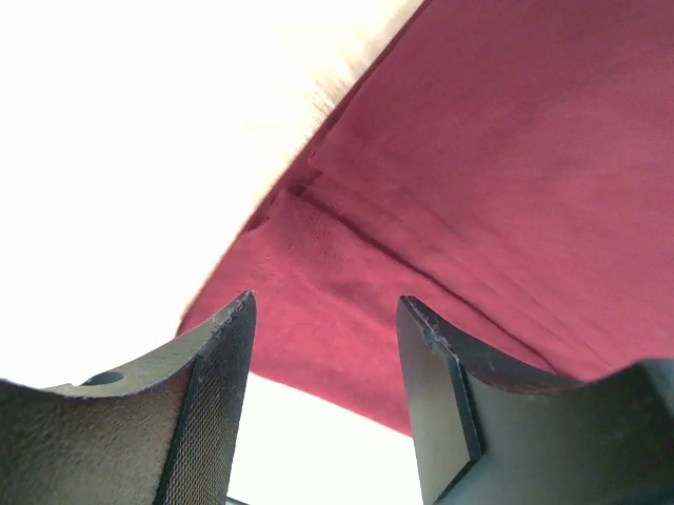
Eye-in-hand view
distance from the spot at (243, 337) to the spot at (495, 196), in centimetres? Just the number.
10.6
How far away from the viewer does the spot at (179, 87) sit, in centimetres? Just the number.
13.5
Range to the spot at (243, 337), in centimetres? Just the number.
12.9
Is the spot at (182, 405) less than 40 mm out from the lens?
no
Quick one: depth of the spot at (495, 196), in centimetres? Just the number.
15.8
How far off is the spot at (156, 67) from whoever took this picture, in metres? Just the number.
0.132
